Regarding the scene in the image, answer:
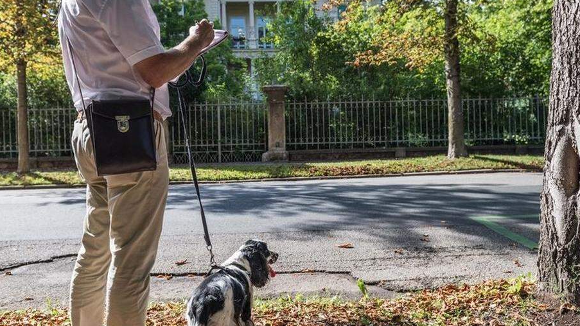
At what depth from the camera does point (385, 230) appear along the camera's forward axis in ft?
20.6

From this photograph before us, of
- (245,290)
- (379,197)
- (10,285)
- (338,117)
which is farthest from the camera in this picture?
(338,117)

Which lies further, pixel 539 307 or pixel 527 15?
pixel 527 15

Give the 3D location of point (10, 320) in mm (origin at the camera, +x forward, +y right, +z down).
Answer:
(3495, -1814, 1022)

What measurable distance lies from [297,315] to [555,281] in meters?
1.57

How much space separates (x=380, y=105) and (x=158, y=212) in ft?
51.6

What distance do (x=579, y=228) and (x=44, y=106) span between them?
56.0ft

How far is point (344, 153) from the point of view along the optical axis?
17140 mm

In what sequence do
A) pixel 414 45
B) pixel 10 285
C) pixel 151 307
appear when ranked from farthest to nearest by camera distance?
pixel 414 45 > pixel 10 285 > pixel 151 307

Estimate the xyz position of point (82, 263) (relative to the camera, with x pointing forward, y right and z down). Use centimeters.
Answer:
(265, -102, 49)

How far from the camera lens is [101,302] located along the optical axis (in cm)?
274

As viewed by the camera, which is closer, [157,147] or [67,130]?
[157,147]

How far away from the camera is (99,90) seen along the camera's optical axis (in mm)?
2257

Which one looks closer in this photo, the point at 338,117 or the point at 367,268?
the point at 367,268

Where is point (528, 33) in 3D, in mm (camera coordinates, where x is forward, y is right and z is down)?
(20671, 9201, -4990)

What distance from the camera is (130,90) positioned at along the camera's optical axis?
7.46ft

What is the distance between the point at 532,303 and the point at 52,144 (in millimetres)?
16185

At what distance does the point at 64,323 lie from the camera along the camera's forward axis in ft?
11.2

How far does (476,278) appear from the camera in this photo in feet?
14.4

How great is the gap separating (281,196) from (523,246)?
15.2 feet

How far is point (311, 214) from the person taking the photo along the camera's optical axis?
7.36m

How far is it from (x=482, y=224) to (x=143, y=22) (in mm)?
5343

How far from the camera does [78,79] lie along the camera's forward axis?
2.34 m
